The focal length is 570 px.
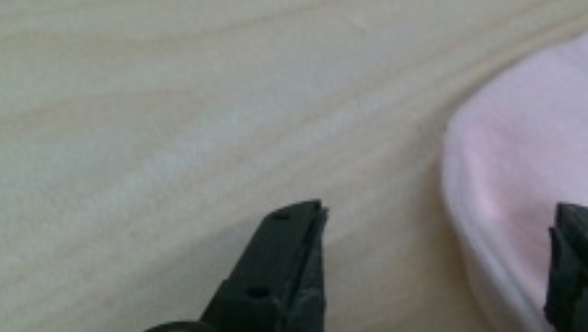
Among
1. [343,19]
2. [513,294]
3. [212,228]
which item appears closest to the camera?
[513,294]

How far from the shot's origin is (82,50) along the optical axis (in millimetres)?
130

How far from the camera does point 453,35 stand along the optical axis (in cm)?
13.6

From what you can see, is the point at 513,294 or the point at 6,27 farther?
the point at 6,27

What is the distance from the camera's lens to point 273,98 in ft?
0.418

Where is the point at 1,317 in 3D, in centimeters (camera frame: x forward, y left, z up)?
(10.9, 5.2, -2.7)

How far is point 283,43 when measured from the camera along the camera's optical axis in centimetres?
13.3

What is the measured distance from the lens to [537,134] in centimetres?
10.2

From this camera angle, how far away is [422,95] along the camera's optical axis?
0.129 metres

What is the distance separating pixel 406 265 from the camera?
114 millimetres

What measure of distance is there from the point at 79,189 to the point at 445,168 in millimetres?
73

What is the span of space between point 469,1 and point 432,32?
14 mm

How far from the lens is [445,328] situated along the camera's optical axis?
0.109m

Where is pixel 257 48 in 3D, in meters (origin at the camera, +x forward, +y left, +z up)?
(0.132, 0.007, 0.026)

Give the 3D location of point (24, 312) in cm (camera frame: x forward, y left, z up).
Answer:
(10.9, 4.8, -2.7)

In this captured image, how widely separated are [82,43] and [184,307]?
0.060 meters

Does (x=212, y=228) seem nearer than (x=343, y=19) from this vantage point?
Yes

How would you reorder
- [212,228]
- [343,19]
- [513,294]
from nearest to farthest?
[513,294], [212,228], [343,19]

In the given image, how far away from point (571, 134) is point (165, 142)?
0.081m

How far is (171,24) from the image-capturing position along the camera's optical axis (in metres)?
0.133

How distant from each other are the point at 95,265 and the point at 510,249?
0.077 metres

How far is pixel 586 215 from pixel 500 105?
31mm
